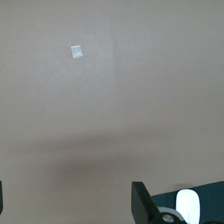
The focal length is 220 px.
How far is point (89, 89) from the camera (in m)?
0.557
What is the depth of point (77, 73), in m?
0.556
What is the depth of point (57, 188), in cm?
57.8
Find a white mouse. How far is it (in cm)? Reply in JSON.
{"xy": [188, 206], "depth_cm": 55.4}
